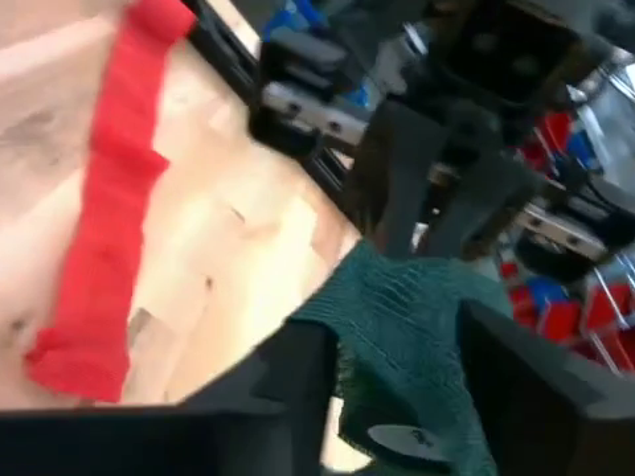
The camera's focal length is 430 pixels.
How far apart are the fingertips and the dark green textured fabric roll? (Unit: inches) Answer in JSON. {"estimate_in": 0.5}
